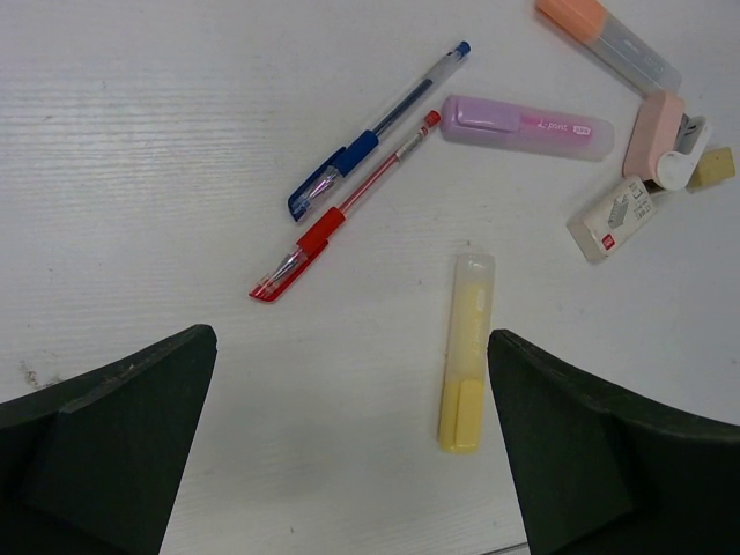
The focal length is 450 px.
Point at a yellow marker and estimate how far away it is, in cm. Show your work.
Pixel: (460, 411)
Edge pixels: (457, 453), (477, 255)
Span in pixels = √((477 − 457)² + (453 − 255)²) = 199 px
Actual span ≈ 11.7 cm
Distance from the camera = focal length × actual span ÷ span in pixels = 450 × 11.7 ÷ 199 = 26.5 cm
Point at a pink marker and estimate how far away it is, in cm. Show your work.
Pixel: (497, 124)
Edge pixels: (524, 150), (531, 108)
Span in pixels = √((531 − 524)² + (150 − 108)²) = 43 px
Actual span ≈ 2.5 cm
Distance from the camera = focal length × actual span ÷ span in pixels = 450 × 2.5 ÷ 43 = 26.2 cm
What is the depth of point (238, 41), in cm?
23.8
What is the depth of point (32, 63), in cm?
21.4
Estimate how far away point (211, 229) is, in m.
0.235
